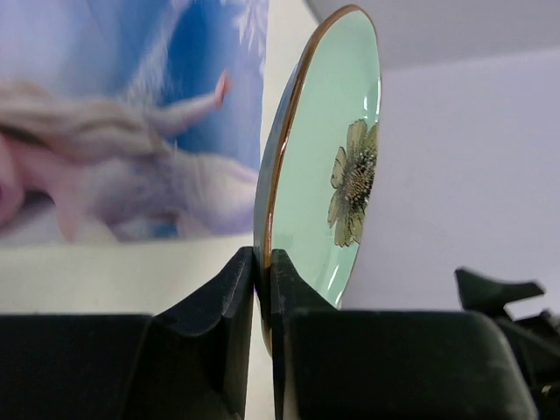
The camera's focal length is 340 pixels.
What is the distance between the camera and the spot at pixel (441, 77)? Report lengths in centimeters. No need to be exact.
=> ~85 cm
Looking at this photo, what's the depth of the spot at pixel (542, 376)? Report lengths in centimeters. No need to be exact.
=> ~35 cm
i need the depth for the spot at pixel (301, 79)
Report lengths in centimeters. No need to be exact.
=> ~13 cm
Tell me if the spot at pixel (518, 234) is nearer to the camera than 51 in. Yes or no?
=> Yes
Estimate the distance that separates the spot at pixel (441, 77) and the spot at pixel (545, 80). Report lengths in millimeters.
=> ~215 mm
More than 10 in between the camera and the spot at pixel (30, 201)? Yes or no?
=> No
